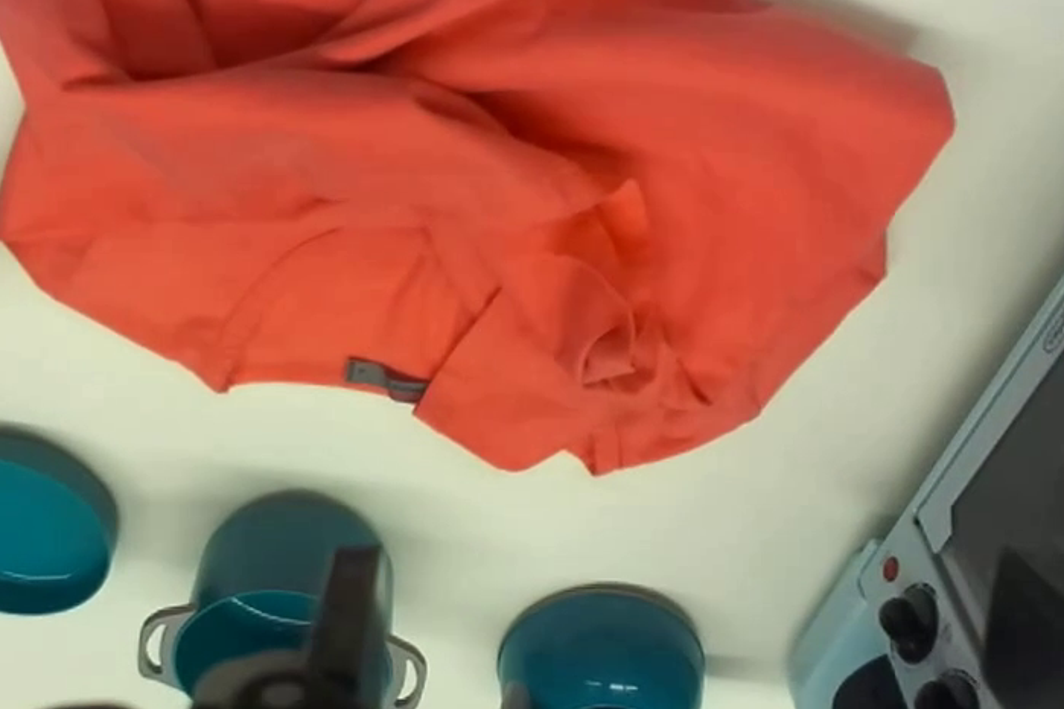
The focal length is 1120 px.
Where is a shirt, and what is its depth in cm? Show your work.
Pixel: (458, 154)
Edge pixels: (3, 48), (873, 288)
Apparent size = √((873 - 3)² + (288 - 48)²) = 902 px
Real size ≈ 37.9 cm
Distance = focal length × real size / apparent size = 1120 × 37.9 / 902 = 47.1 cm
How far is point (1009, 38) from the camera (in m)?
0.46
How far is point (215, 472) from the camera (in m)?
0.61
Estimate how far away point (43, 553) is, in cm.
63.5
